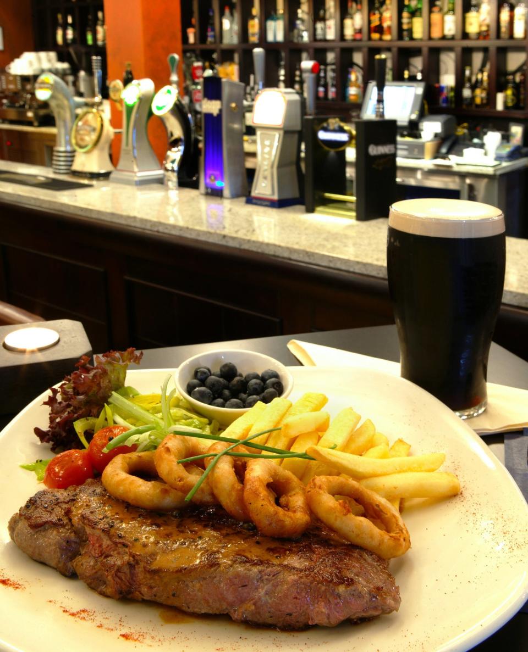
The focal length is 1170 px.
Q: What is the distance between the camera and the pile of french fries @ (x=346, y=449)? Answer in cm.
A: 73.3 centimetres
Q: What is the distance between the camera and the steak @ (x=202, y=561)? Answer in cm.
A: 60.7 centimetres
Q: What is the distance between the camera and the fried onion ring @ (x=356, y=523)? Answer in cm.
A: 61.9 centimetres
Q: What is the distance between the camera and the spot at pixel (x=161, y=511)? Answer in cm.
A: 65.4 centimetres
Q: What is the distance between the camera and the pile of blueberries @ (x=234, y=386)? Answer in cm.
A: 83.4 centimetres
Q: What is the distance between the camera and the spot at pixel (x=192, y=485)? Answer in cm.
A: 64.7 centimetres
